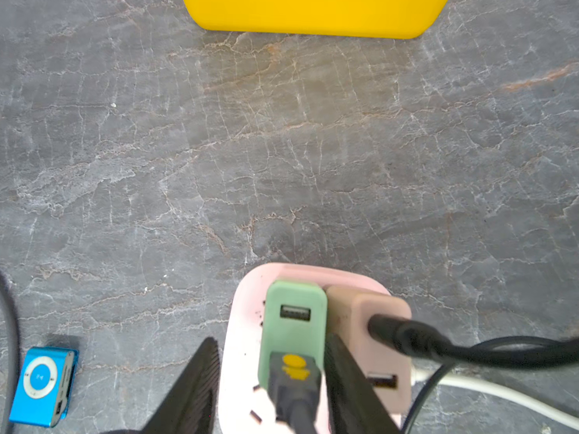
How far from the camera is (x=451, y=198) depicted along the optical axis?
0.20 m

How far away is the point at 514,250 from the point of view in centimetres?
19.3

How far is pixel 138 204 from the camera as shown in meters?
0.19

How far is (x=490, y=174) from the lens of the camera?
0.663 ft

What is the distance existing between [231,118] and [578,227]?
0.832ft

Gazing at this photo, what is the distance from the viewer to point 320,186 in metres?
0.20

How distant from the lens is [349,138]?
205mm

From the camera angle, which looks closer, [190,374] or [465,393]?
[190,374]

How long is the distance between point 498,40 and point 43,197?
0.38m

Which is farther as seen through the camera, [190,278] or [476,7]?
[476,7]

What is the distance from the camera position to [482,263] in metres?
0.19

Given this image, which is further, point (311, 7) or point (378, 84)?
point (378, 84)

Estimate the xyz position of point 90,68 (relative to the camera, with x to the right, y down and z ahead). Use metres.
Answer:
(-0.178, -0.123, 0.215)

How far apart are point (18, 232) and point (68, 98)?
111 millimetres

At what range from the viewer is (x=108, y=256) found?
0.611 feet

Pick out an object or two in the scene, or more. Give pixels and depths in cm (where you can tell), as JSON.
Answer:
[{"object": "beige adapter", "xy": [363, 336]}, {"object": "pink power strip", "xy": [239, 383], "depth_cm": 14.2}, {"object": "green USB adapter", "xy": [292, 325], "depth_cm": 9.4}]

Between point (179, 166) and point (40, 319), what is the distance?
14.2cm

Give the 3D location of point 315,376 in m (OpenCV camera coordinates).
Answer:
(0.007, 0.044, 0.081)
